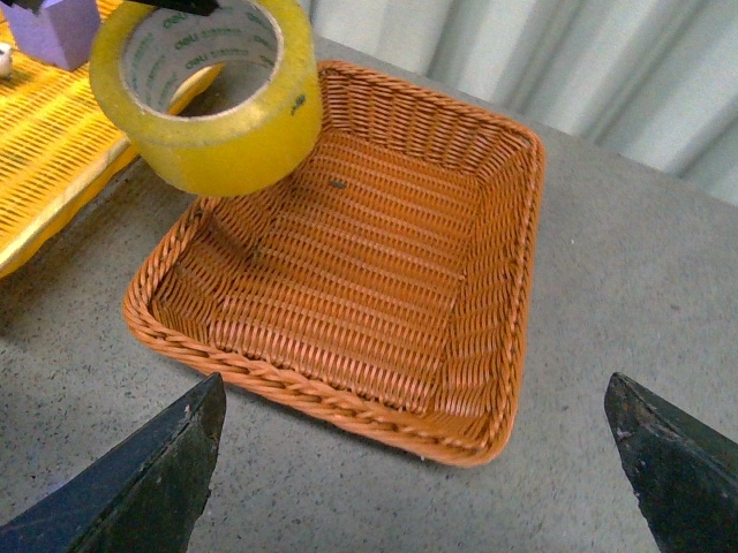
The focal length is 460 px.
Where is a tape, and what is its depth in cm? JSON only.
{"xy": [232, 152], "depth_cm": 22.1}
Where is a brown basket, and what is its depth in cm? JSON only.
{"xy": [354, 293], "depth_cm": 35.8}
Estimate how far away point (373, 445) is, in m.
0.303
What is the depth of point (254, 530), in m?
0.260
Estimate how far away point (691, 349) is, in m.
0.415
